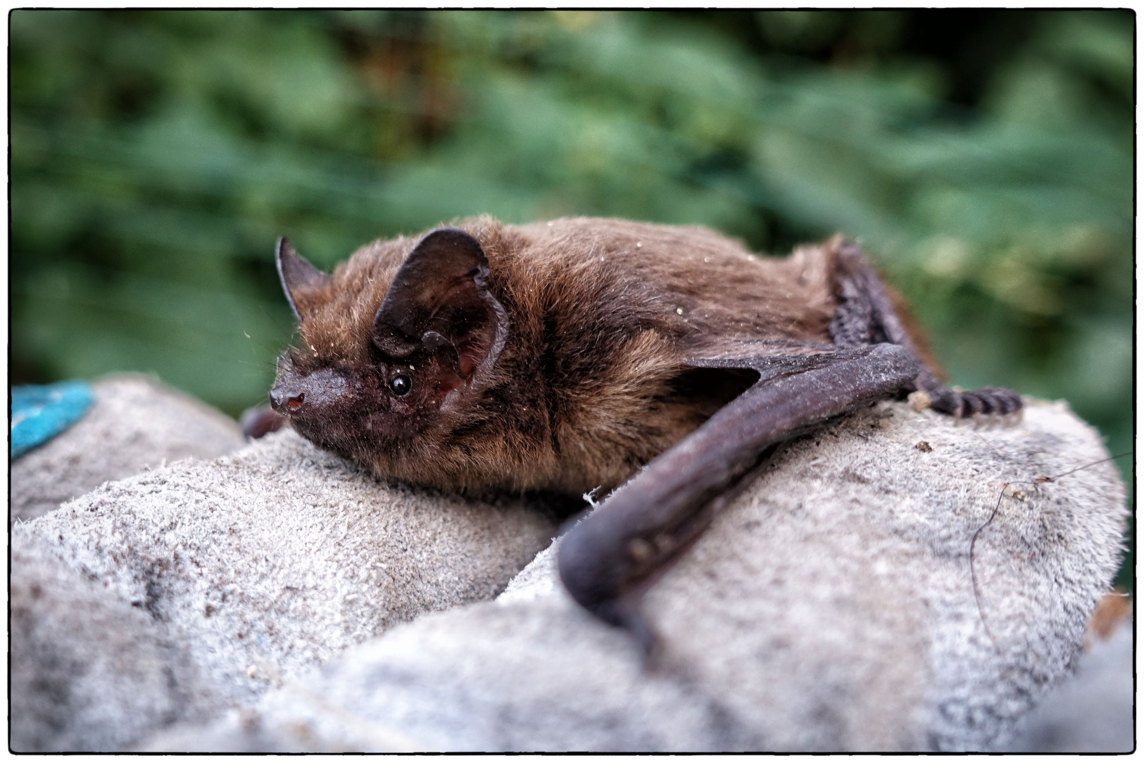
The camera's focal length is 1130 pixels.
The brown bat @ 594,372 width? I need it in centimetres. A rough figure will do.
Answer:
Around 3 centimetres
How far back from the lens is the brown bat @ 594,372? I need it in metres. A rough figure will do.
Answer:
Around 0.10 metres
